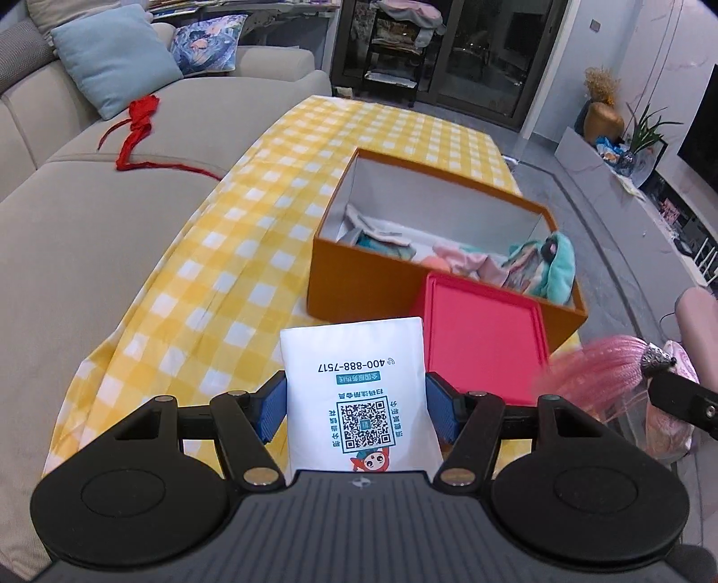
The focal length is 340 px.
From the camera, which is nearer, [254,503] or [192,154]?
[254,503]

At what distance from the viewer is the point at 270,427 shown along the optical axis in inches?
4.35

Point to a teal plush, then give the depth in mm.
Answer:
[559,269], 334 mm

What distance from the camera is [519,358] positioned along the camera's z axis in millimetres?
248

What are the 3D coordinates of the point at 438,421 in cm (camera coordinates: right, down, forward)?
(2.9, 4.6, 11.9)

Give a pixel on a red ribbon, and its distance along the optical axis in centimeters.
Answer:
(137, 130), 58.3 centimeters

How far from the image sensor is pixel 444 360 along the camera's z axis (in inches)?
9.29

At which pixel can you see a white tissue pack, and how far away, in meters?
[357, 395], 0.137 meters

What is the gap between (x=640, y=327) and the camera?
1101 millimetres

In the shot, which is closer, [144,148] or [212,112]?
[144,148]

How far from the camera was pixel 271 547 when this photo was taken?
4.2 centimetres

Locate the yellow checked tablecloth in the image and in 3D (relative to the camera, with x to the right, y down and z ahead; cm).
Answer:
[251, 251], at (-14.5, -6.4, 42.8)

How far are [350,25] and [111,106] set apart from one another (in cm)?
209.5

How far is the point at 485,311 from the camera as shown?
0.275m

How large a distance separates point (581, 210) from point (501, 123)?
1216 millimetres

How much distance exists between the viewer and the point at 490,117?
2.402 meters

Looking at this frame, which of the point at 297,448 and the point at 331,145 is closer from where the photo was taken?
the point at 297,448

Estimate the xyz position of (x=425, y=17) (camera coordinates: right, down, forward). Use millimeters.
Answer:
(431, -1897, 1619)

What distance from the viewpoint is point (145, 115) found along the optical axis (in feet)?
2.062

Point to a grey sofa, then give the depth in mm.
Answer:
(90, 215), 422 mm

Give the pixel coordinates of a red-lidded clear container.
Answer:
[483, 341]

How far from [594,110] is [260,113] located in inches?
90.31

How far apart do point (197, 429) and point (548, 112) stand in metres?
3.075
